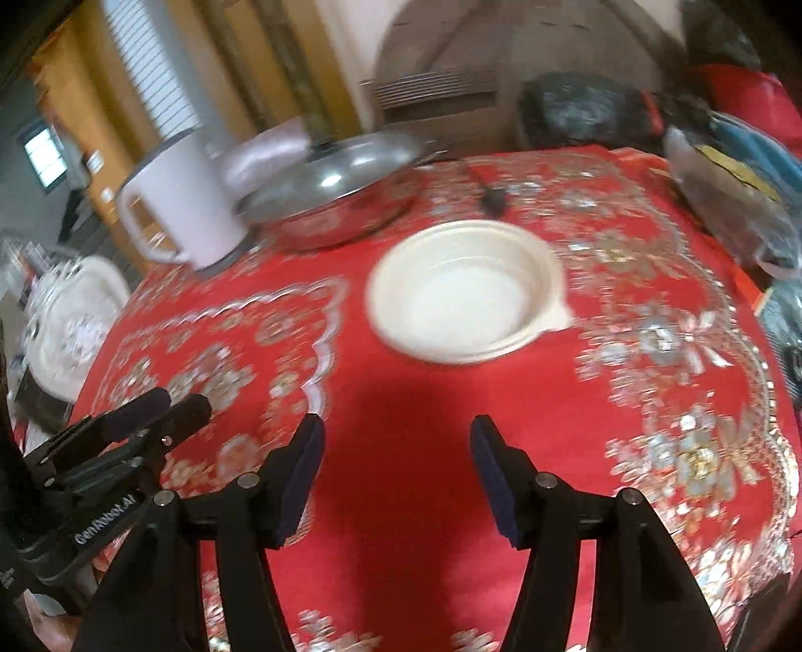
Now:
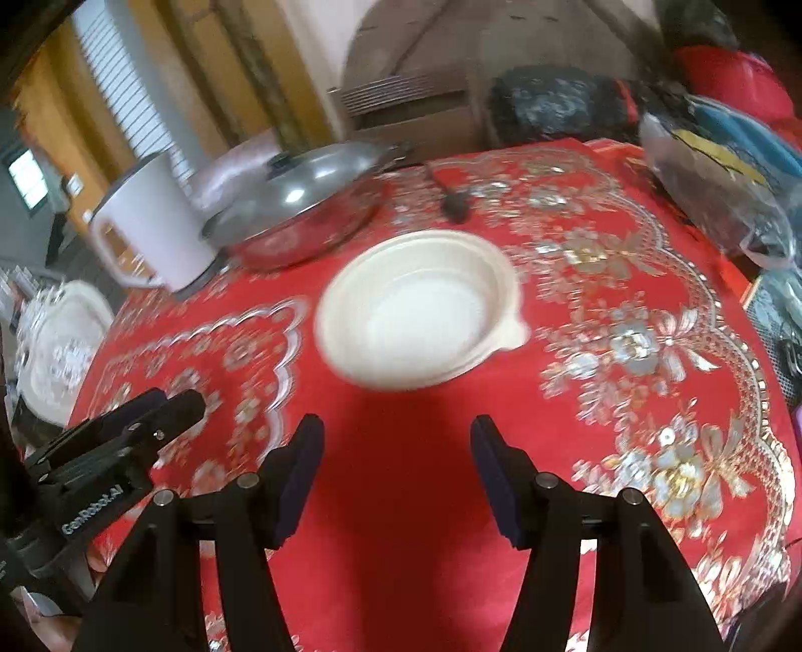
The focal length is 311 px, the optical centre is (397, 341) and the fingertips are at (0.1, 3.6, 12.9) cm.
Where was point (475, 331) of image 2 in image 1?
[518, 316]
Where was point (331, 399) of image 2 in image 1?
[375, 374]
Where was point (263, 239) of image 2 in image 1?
[300, 220]
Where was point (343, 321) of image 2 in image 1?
[392, 299]
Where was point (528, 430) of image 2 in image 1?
[565, 408]
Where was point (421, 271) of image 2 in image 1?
[465, 258]
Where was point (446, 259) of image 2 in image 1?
[489, 248]
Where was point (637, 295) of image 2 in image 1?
[662, 295]
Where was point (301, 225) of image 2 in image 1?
[340, 209]
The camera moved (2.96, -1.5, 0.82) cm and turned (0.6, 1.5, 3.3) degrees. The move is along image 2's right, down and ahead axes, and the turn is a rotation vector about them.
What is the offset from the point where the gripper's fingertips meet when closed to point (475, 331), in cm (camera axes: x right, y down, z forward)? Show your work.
Match in image 1: (518, 316)
Lens distortion: too large to triangulate
Depth by eye: about 23.4 cm
Right of the camera = (x - centre x) * depth / focal length = (475 - 397) * 23.4 / 311 = 5.9 cm
Down from the camera = (y - centre y) * depth / focal length = (331 - 341) * 23.4 / 311 = -0.8 cm
Offset = (right, down, depth) - fingertips = (5.9, -0.8, 23.4) - (0.1, 3.6, 12.9) = (5.8, -4.4, 10.5) cm
Between the fingers? no
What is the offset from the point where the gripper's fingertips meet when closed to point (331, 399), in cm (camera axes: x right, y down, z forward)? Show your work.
Match in image 1: (375, 374)
Lens distortion: small
With the camera's turn undone = (375, 374) rotated by (-0.6, -1.5, -3.3) degrees = (369, 379)
Parallax in x = 369 - 331 = 38 px
Pixels from centre = 369 - 397 = -28 px
Depth = (focal length * move right - pixels from centre * move ahead) / parallax = (311 * 2.96 - (-28) * 0.82) / 38 = (920.56 - (-22.96)) / 38 = 943.52 / 38 = 24.8 cm
Right of the camera: about -5.4 cm
Down from the camera: about 4.8 cm
Offset = (right, down, depth) - fingertips = (-5.4, 4.8, 24.8) - (0.1, 3.6, 12.9) = (-5.5, 1.2, 11.9) cm
Between the fingers? no
